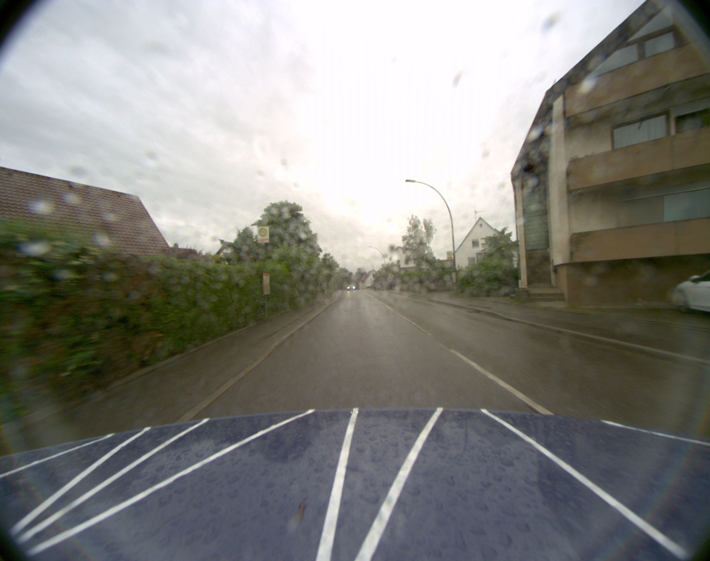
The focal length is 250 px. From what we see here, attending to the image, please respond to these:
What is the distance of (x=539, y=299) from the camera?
1172 centimetres

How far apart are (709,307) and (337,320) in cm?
1085

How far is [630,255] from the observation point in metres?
8.40

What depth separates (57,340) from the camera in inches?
117

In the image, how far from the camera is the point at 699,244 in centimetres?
756

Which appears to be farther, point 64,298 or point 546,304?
point 546,304

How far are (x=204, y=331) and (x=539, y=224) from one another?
18326mm

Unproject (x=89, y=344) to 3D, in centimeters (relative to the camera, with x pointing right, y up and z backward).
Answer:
(-361, -83, -337)

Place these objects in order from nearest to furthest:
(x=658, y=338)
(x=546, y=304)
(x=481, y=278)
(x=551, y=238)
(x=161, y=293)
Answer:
(x=161, y=293) < (x=658, y=338) < (x=546, y=304) < (x=551, y=238) < (x=481, y=278)

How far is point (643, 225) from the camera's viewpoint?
9275 millimetres

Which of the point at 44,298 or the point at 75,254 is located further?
the point at 75,254

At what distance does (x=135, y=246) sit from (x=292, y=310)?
10254 millimetres

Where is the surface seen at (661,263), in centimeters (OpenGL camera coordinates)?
(1070, 69, -873)

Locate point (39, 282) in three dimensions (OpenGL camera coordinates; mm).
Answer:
(-3665, 15, -2881)

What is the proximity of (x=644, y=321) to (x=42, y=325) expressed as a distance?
12.8 m

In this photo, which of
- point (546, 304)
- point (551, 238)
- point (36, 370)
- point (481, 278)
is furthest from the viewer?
point (481, 278)

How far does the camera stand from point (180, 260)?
7696mm

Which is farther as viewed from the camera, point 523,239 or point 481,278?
point 481,278

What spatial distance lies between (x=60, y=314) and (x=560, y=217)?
1434 centimetres

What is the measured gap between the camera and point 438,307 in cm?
1509

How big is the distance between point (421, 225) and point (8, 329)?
165 feet

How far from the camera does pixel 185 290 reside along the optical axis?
5147 mm

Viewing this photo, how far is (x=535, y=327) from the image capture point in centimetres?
798
